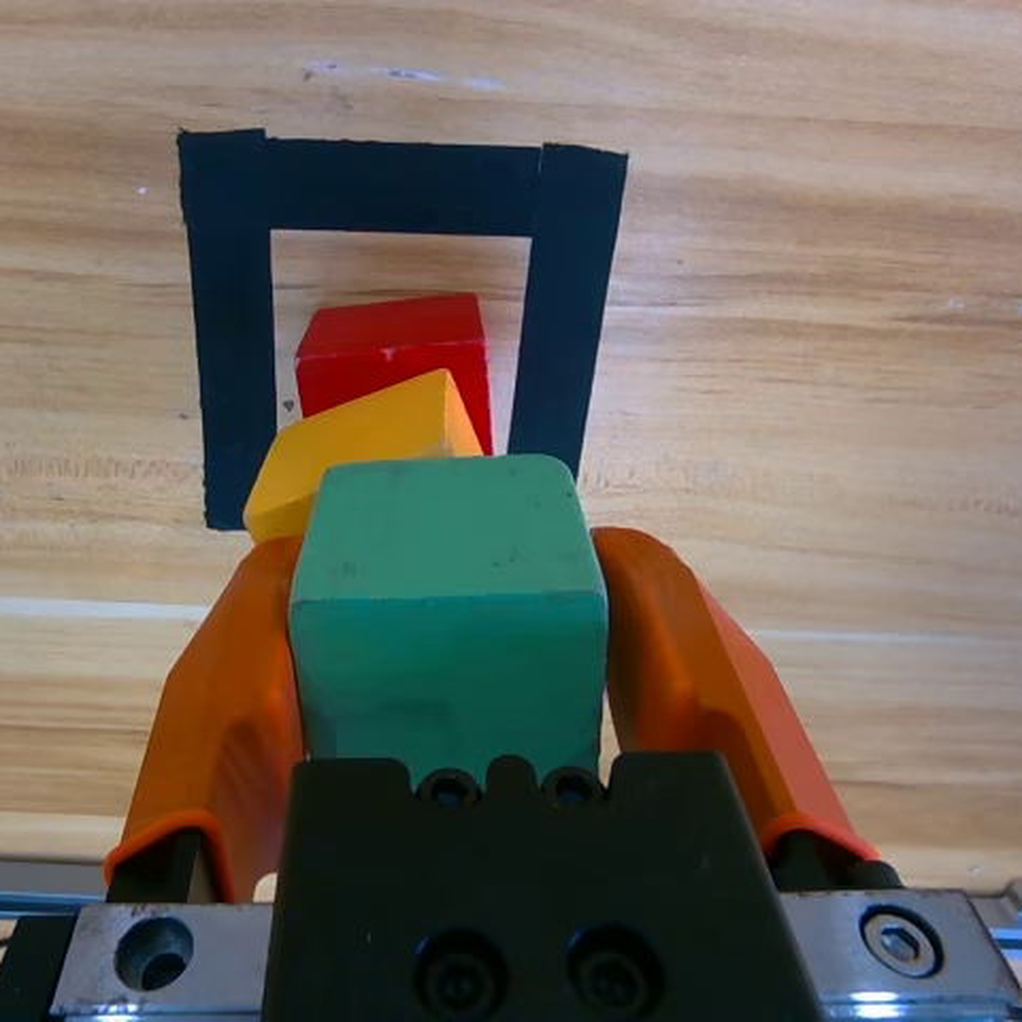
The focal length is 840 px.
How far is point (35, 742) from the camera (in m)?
0.277
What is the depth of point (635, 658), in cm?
11.2
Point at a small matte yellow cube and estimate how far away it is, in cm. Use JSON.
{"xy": [416, 416], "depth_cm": 14.3}
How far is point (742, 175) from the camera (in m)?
0.192
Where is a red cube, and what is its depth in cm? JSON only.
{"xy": [358, 350], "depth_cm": 17.2}
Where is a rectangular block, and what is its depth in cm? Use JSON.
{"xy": [450, 601], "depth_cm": 10.9}
